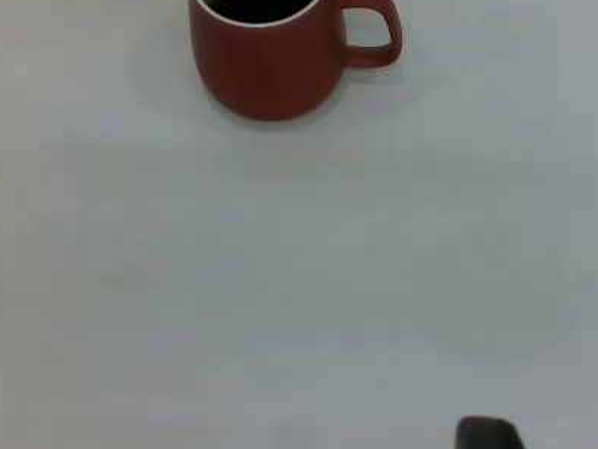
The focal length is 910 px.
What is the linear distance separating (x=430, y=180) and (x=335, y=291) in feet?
0.310

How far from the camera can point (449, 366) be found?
1.625 feet

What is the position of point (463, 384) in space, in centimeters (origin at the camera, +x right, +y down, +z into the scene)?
(8.8, 8.6, 49.0)

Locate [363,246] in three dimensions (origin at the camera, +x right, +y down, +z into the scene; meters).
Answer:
(0.038, 0.013, 0.533)

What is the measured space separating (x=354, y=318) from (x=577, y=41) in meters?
0.249

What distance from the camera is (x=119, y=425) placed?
486mm

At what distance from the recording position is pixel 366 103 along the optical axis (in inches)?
22.97

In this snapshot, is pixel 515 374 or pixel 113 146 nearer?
pixel 515 374

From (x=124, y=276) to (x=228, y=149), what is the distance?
0.103 metres

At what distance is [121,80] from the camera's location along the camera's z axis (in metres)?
0.598

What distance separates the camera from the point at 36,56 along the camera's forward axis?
23.98 inches

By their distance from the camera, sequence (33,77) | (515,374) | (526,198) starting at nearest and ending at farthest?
1. (515,374)
2. (526,198)
3. (33,77)

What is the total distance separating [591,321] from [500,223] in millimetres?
77

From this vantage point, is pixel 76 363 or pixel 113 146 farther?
pixel 113 146

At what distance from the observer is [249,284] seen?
20.63 inches

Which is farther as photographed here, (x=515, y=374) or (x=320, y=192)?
(x=320, y=192)

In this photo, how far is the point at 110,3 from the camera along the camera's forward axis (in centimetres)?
63.0

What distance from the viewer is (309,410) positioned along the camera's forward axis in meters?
0.487

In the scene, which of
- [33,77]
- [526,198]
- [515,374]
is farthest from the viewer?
[33,77]

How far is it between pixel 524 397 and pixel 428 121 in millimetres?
185

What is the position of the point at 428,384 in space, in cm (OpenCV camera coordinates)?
(7.0, 8.6, 49.1)

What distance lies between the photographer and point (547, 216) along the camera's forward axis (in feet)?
1.767

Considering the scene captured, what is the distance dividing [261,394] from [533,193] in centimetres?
20.2
